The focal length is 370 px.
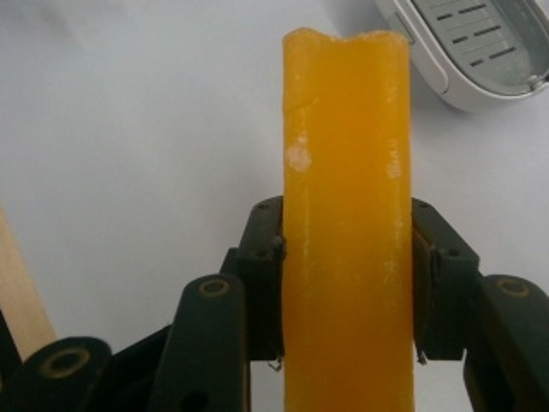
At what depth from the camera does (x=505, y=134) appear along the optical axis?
231 mm

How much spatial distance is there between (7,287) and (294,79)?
0.230 meters

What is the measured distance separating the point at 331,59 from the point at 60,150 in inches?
8.31

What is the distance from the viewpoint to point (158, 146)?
0.238m

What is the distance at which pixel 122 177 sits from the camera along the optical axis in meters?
0.235

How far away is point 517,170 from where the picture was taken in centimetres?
22.7

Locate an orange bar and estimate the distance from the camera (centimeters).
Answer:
[349, 224], 8.1 centimeters

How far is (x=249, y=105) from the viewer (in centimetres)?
24.0

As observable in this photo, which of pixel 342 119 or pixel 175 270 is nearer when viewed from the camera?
pixel 342 119

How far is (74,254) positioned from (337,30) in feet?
0.710

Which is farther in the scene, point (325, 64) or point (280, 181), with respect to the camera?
point (280, 181)

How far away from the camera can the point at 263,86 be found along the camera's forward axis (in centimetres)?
24.2

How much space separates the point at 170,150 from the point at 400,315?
191mm

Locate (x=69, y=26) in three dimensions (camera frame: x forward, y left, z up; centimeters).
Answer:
(25.3, 13.2, 11.6)

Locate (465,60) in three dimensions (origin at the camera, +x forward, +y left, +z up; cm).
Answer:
(19.4, -10.5, 7.9)

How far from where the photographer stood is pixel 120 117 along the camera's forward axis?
0.241 metres

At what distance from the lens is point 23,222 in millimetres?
232
